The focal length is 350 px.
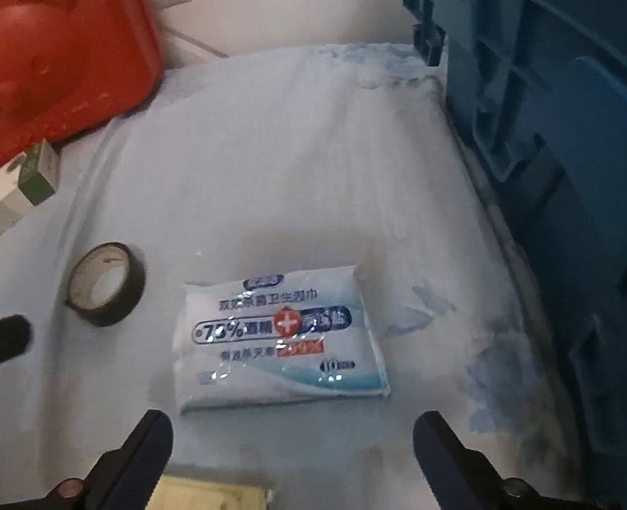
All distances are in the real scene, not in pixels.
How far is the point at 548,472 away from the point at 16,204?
46.3 centimetres

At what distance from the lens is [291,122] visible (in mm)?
289

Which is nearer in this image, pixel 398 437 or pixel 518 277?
pixel 398 437

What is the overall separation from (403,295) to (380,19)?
38.5cm

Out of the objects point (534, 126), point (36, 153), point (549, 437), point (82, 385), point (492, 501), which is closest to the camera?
point (492, 501)

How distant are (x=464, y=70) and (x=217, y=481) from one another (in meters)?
0.305

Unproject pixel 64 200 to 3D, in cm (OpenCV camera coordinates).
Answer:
(-22.5, -6.0, 26.5)

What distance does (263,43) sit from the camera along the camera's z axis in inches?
15.92

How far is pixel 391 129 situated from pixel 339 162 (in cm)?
6.2

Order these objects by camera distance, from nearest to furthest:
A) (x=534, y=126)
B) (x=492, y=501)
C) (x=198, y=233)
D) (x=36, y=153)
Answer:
1. (x=492, y=501)
2. (x=534, y=126)
3. (x=198, y=233)
4. (x=36, y=153)

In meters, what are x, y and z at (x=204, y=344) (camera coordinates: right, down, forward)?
(-0.054, 0.043, 0.164)

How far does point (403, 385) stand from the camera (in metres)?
0.167

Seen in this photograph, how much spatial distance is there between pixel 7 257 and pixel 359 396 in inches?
12.67

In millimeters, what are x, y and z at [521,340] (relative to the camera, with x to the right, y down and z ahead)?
(120, 43, 173)

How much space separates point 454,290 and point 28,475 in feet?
0.963

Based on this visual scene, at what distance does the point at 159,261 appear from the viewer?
21.7 centimetres

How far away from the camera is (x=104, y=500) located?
0.175 ft

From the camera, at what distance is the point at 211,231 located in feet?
0.744

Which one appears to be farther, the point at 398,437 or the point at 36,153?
the point at 36,153

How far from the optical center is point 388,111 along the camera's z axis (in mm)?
293

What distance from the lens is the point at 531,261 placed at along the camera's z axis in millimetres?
189

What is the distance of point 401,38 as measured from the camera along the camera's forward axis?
404mm

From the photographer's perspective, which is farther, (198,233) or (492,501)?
(198,233)
